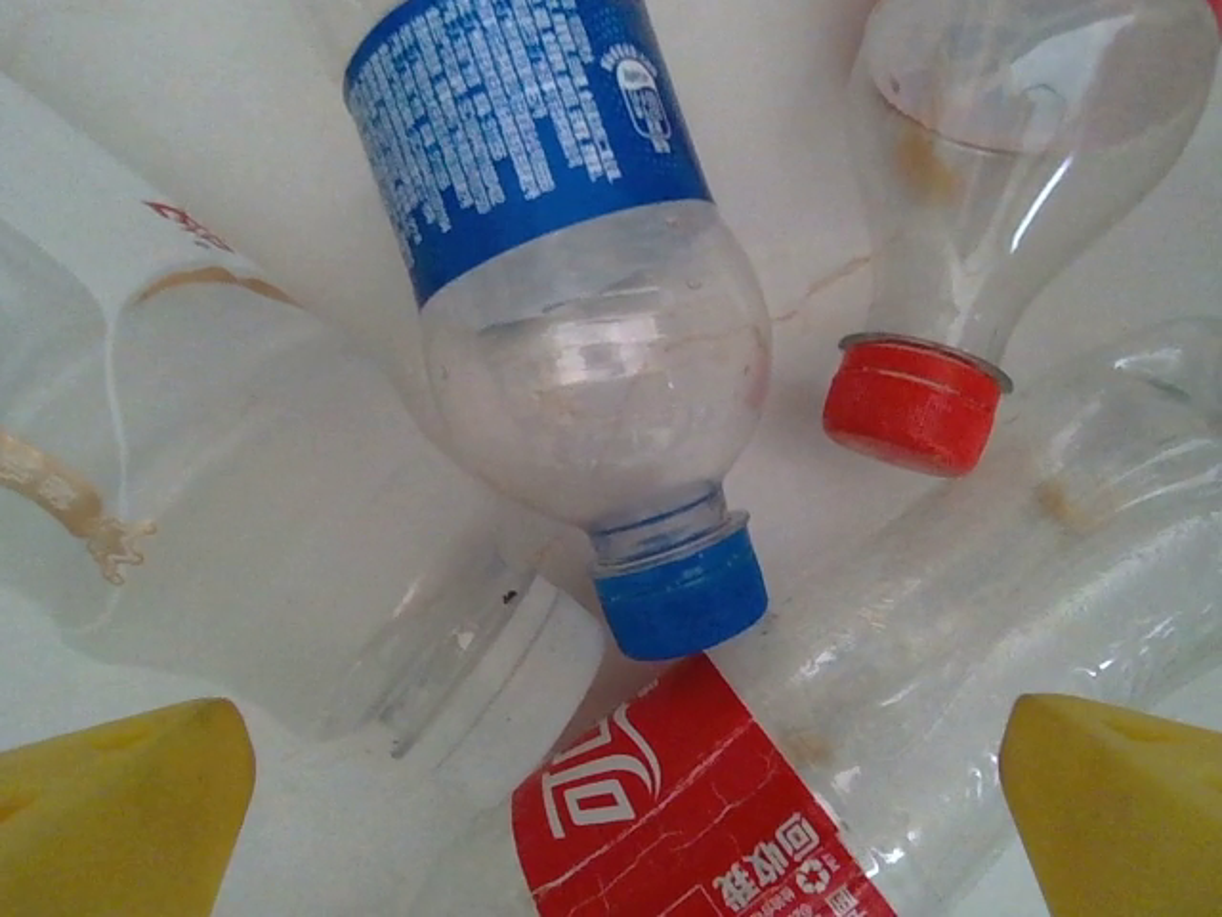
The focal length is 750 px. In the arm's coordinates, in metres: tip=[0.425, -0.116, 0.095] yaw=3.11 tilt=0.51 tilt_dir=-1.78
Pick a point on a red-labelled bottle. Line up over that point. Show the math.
Red-labelled bottle: pixel (898, 709)
Going straight down, the gripper lands at: (605, 676)
Gap right in the picture ≈ 0.048 m
Gap up in the picture ≈ -0.005 m
Picture right, in the arm's axes = (cos(yaw), sin(yaw)) = (cos(3.11), sin(3.11)) = (-1.000, 0.032)
Picture up, in the arm's axes = (-sin(yaw), cos(yaw)) = (-0.032, -1.000)
Move = gap right · picture right + gap up · picture up = 0.048 · (-1.000, 0.032) + (-0.005) · (-0.032, -1.000) = (-0.048, 0.007) m
New position = tip + move = (0.425, -0.116) + (-0.048, 0.007) = (0.377, -0.109) m
Length of the move = √((-0.048)² + 0.007²) = 0.049 m
Lined up before moving (within 0.02 m)? 0.049 ≥ 0.02, so no
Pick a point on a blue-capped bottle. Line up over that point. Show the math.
Blue-capped bottle: pixel (573, 327)
Going straight down, the gripper lands at: (605, 676)
Gap right in the picture ≈ -0.005 m
Gap up in the picture ≈ 0.056 m
Picture right, in the arm's axes = (cos(yaw), sin(yaw)) = (cos(3.11), sin(3.11)) = (-1.000, 0.032)
Picture up, in the arm's axes = (-sin(yaw), cos(yaw)) = (-0.032, -1.000)
Move = gap right · picture right + gap up · picture up = -0.005 · (-1.000, 0.032) + 0.056 · (-0.032, -1.000) = (0.003, -0.056) m
New position = tip + move = (0.425, -0.116) + (0.003, -0.056) = (0.428, -0.172) m
Length of the move = √(0.003² + (-0.056)²) = 0.056 m
Lined up before moving (within 0.02 m)? 0.056 ≥ 0.02, so no
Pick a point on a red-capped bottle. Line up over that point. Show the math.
Red-capped bottle: pixel (965, 230)
Going straight down, the gripper lands at: (605, 676)
Gap right in the picture ≈ 0.072 m
Gap up in the picture ≈ 0.080 m
Picture right, in the arm's axes = (cos(yaw), sin(yaw)) = (cos(3.11), sin(3.11)) = (-1.000, 0.032)
Picture up, in the arm's axes = (-sin(yaw), cos(yaw)) = (-0.032, -1.000)
Move = gap right · picture right + gap up · picture up = 0.072 · (-1.000, 0.032) + 0.080 · (-0.032, -1.000) = (-0.075, -0.078) m
New position = tip + move = (0.425, -0.116) + (-0.075, -0.078) = (0.350, -0.194) m
Length of the move = √((-0.075)² + (-0.078)²) = 0.108 m
Lined up before moving (within 0.02 m)? 0.108 ≥ 0.02, so no
